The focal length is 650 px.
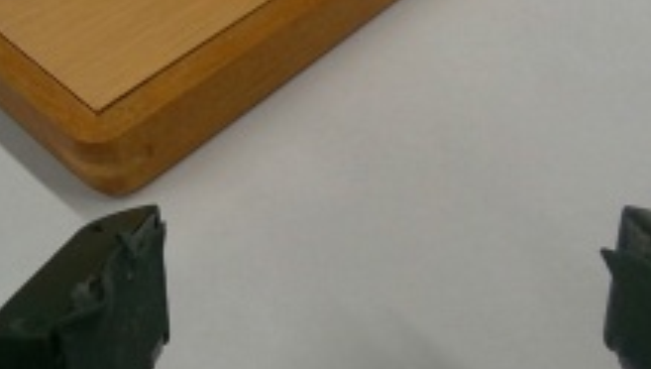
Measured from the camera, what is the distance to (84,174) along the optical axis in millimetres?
153

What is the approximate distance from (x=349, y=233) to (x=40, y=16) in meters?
0.096

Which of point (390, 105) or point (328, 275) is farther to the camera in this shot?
point (390, 105)

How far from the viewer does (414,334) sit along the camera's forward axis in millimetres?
138

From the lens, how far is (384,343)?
13.7 cm

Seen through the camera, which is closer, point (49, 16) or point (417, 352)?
point (417, 352)

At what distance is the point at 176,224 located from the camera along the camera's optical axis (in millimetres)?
154

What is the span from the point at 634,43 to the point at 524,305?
0.102m

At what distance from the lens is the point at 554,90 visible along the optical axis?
184mm

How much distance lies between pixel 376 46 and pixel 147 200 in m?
0.082

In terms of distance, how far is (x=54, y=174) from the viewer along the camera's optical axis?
163mm

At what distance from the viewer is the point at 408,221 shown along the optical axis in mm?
156

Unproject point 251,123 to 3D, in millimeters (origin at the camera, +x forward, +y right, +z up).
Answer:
(174, -20, 16)

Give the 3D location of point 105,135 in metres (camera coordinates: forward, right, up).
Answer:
(0.144, -0.049, 0.011)

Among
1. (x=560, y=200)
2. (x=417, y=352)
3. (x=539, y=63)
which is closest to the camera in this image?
(x=417, y=352)

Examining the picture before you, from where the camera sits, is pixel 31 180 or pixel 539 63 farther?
pixel 539 63

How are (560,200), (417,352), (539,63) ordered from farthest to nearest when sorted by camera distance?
(539,63) → (560,200) → (417,352)

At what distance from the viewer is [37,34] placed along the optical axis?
0.530 feet

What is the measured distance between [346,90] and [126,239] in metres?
0.107

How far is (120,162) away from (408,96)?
0.080 metres

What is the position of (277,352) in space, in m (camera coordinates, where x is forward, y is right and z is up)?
(0.136, -0.010, -0.036)

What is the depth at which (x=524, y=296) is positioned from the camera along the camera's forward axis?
144mm

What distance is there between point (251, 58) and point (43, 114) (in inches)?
1.99
